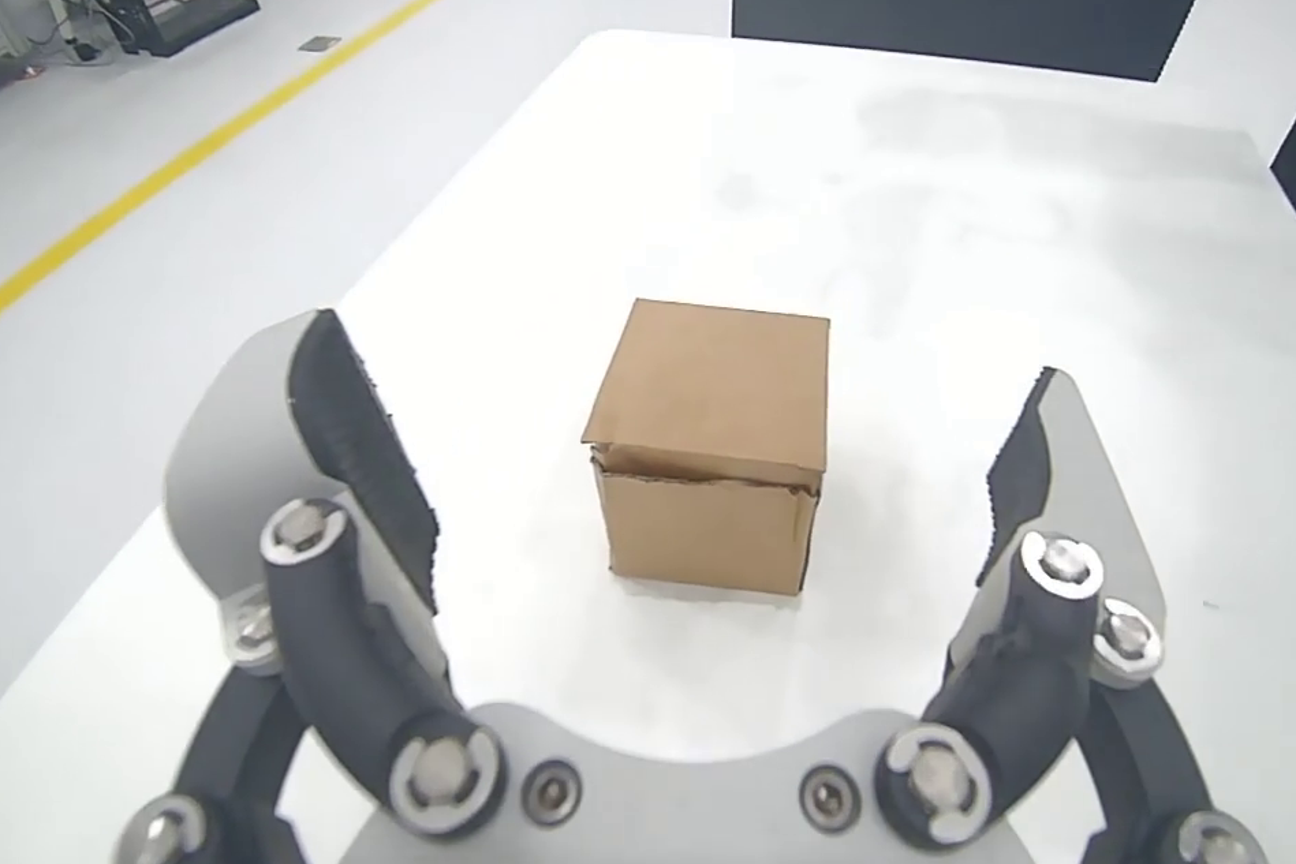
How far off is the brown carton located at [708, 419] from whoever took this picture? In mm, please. Approximately 226 millimeters
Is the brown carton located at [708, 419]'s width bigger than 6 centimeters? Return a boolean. True
